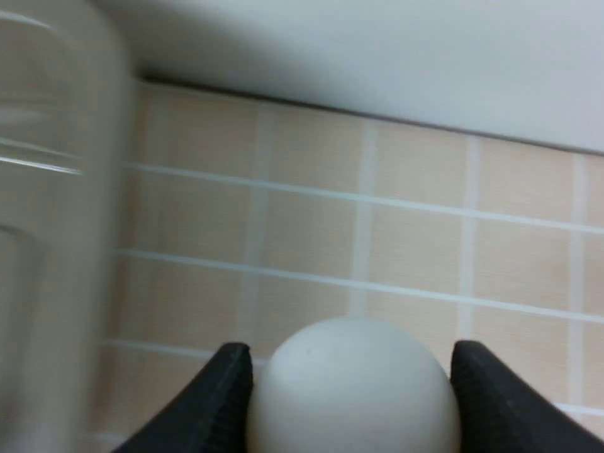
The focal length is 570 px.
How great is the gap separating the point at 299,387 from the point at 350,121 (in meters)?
0.181

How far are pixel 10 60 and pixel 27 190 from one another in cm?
5.6

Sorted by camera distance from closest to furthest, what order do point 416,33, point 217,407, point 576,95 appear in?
point 217,407 → point 416,33 → point 576,95

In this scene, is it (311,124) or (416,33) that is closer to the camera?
(416,33)

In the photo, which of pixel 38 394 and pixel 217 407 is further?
pixel 38 394

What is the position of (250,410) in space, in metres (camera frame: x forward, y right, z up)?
(0.103, -0.009, -0.033)

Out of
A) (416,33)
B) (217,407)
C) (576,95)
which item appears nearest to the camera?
(217,407)

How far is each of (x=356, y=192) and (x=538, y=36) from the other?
0.310 feet

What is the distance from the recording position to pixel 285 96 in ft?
0.869

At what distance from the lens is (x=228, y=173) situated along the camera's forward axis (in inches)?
9.97

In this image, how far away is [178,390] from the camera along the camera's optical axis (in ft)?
0.778

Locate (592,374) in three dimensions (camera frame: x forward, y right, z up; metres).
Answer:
(0.234, 0.122, -0.062)

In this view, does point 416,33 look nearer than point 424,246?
Yes

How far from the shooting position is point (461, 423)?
0.105 m

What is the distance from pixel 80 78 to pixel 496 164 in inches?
7.20

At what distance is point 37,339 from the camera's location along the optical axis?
237mm

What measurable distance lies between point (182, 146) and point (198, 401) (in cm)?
18.0

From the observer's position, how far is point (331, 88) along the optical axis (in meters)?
0.255

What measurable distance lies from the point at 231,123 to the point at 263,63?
30mm

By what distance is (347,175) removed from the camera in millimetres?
253

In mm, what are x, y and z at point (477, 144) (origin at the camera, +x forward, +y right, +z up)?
(254, 79, 37)

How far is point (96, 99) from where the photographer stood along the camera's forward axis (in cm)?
24.7

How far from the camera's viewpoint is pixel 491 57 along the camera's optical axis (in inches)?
8.53
